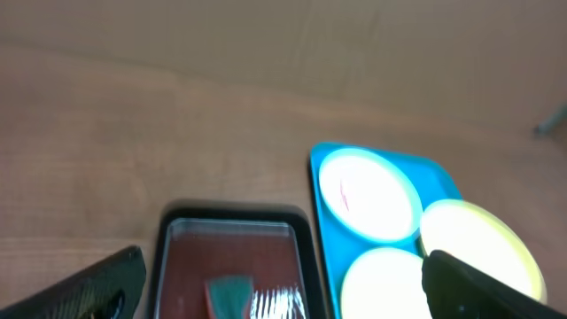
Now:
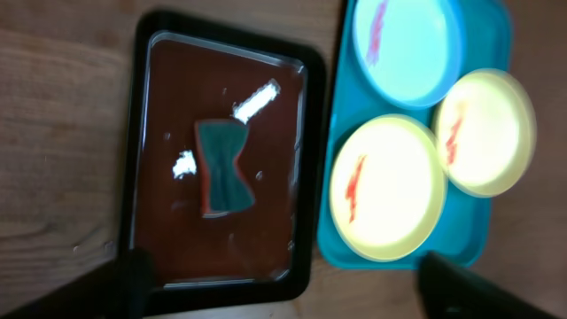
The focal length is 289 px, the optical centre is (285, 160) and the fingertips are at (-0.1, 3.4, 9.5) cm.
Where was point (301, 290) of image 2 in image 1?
out of view
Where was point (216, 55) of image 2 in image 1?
[220, 229]
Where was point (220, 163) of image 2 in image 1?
[230, 317]
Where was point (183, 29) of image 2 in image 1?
[194, 215]
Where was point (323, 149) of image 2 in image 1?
[327, 292]
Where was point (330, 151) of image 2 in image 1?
[333, 292]
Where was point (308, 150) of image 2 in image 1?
[311, 296]
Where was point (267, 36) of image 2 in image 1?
[258, 208]
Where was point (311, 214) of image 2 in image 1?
out of view
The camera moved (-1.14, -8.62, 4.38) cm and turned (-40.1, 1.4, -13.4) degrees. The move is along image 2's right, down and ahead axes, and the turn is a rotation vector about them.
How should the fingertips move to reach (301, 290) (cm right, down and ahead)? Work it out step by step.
Match in image 1: out of view, so can't triangulate
Estimated depth ≈ 31.1 cm
Right of the camera = (x - centre x) × depth / focal length = (301 - 285) × 31.1 / 289 = 1.7 cm
Down from the camera = (y - centre y) × depth / focal length = (290 - 160) × 31.1 / 289 = 14.0 cm
From the fingertips = (right, down, depth) - fingertips = (1.7, 14.0, 31.1) - (-0.1, 3.4, 9.5) = (1.8, 10.6, 21.6) cm
Between the fingers? no
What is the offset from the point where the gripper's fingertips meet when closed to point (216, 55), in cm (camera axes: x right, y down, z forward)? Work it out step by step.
Match in image 1: (220, 229)
Lens distortion: small
Without the rotation = (220, 229) rotated by (40.1, -1.4, 13.4) degrees = (215, -5)
Parallax in y = -5 - 55 = -60 px
Pixels from centre = -5 - 160 = -165 px
Depth = (focal length × move down - pixels from centre × move ahead) / parallax = (289 × (-8.62) - (-165) × 4.38) / (-60) = (-2491.18 - (-722.7)) / (-60) = -1768.48 / (-60) = 29.5 cm
Right of the camera = (x - centre x) × depth / focal length = (216 - 285) × 29.5 / 289 = -7.0 cm
Down from the camera = (y - centre y) × depth / focal length = (55 - 160) × 29.5 / 289 = -10.7 cm
From the fingertips = (right, down, depth) - fingertips = (-7.0, -10.7, 29.5) - (-0.1, 3.4, 9.5) = (-6.9, -14.1, 20.0) cm
Between the fingers? no
